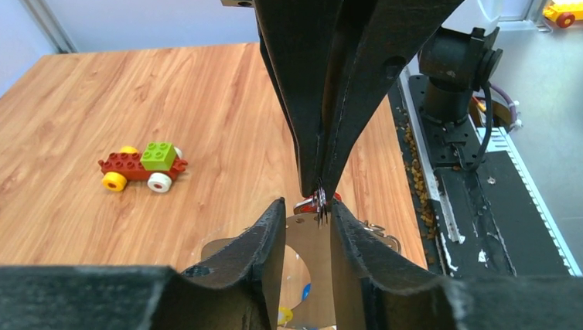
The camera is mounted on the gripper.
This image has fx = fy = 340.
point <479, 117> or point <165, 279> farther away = point <479, 117>
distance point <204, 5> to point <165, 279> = 77.0 cm
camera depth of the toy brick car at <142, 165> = 43.1 cm
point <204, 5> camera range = 70.4 cm
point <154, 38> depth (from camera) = 76.8 cm
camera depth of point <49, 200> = 46.2 cm
